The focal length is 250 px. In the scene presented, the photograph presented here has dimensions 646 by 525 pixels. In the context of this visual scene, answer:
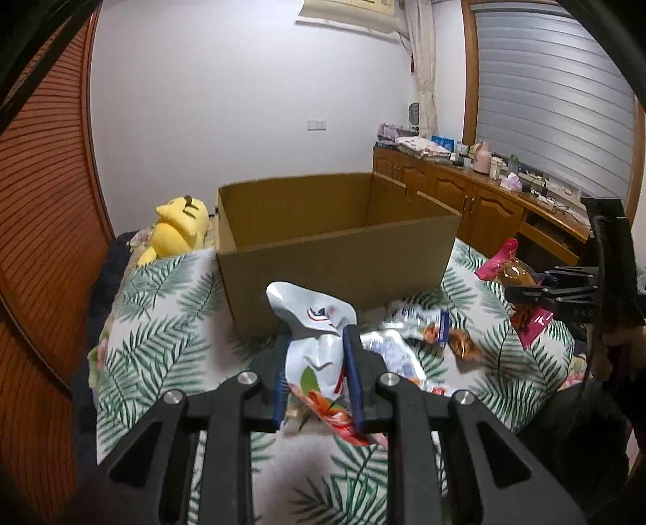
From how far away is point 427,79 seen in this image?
1562 millimetres

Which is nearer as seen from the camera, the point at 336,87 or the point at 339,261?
the point at 339,261

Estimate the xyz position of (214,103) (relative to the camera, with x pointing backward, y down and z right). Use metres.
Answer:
(-1.480, -1.274, -0.821)

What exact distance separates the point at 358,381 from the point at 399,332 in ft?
0.728

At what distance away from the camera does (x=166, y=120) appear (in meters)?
1.386

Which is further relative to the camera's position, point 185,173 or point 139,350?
point 185,173

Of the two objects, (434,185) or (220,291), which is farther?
(434,185)

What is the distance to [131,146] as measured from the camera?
1.354 meters

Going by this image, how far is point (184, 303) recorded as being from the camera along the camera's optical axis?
12.77 inches

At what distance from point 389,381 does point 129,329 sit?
35.6 centimetres

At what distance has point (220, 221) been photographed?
290 mm

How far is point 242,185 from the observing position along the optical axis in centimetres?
39.5

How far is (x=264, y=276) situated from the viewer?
0.746 ft

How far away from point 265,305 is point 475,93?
225.3cm

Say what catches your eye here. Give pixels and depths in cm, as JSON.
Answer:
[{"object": "wooden sideboard", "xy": [485, 202], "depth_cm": 126.1}, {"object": "yellow plush toy", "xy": [178, 226], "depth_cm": 81.3}, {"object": "white snack pouch", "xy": [315, 343], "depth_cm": 11.1}, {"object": "open cardboard box", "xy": [335, 250], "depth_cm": 24.2}]

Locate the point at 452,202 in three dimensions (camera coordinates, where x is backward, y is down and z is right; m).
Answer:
(-1.514, -0.458, 0.922)

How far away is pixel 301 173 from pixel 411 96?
1437 mm

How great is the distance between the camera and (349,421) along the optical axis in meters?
0.089
